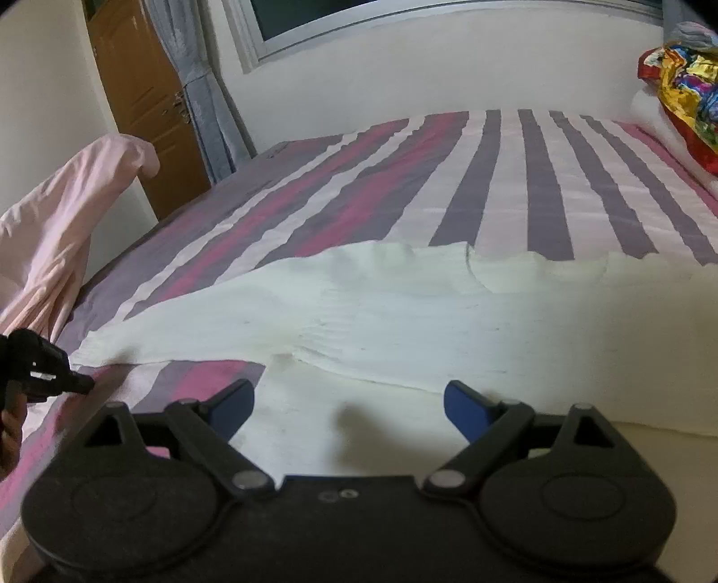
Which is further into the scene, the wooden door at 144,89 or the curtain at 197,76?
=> The wooden door is further away.
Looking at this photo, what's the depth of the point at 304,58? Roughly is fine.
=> About 101cm.
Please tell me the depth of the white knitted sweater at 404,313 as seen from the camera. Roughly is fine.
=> I'd estimate 27cm.
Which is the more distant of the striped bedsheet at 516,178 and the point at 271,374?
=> The striped bedsheet at 516,178, by depth.
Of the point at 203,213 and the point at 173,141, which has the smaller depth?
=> The point at 203,213 is closest.
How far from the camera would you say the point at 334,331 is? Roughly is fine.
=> Around 27cm.
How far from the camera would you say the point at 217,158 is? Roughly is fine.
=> The camera is 126cm from the point at 217,158.
